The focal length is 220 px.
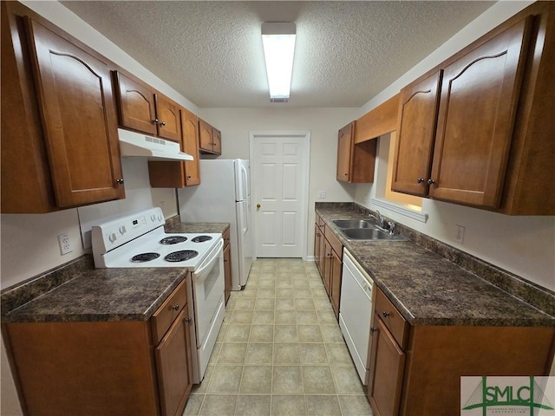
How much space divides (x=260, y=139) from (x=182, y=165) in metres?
1.65

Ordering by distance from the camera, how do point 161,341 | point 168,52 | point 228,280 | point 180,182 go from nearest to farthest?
point 161,341, point 168,52, point 180,182, point 228,280

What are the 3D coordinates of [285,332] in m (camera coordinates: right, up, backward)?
(0.08, -1.19, -2.11)

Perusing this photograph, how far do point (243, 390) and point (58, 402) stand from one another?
3.34ft

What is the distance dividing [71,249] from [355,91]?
2.98 meters

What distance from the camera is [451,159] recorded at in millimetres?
1126

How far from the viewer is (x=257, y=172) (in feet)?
11.7

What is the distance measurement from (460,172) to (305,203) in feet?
8.26

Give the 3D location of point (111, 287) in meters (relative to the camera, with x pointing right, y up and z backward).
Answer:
(-0.89, -0.43, -1.18)

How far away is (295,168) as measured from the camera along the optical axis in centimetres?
356

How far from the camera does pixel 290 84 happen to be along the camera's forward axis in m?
2.33

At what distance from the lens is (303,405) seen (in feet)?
4.80

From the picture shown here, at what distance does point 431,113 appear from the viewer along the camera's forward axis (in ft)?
4.11

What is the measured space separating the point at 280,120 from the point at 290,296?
8.30 ft

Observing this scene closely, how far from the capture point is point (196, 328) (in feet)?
5.05

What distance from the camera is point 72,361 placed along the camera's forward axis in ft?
3.33

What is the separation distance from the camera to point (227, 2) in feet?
4.01

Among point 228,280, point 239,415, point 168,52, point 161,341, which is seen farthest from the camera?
point 228,280

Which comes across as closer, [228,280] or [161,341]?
[161,341]

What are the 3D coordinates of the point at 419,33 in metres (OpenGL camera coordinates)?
(0.96, 1.18, -1.49)

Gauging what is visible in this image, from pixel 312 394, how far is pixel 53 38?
2403 millimetres

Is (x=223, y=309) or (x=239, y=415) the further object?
(x=223, y=309)

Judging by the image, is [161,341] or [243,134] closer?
[161,341]
